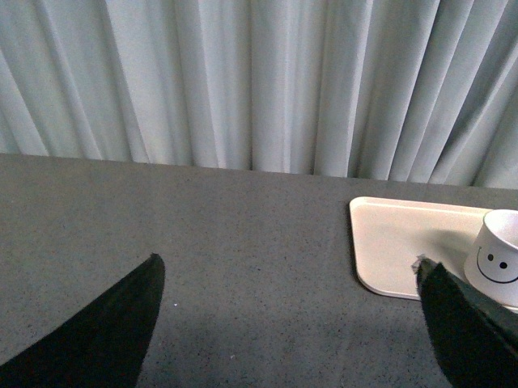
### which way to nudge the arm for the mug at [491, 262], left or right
It's right for the mug at [491, 262].

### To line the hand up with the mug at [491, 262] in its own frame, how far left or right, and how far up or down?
Go 10.3 inches right and 7.0 inches down.

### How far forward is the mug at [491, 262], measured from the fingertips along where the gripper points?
8.1 inches ahead.

